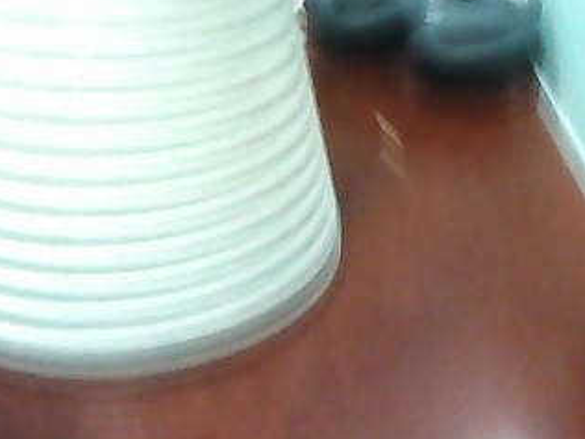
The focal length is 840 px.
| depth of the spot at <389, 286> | 0.345 meters |
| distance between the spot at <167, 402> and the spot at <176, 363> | 0.016 meters |
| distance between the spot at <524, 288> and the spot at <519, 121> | 0.159 meters |
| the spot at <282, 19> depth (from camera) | 0.308 meters |
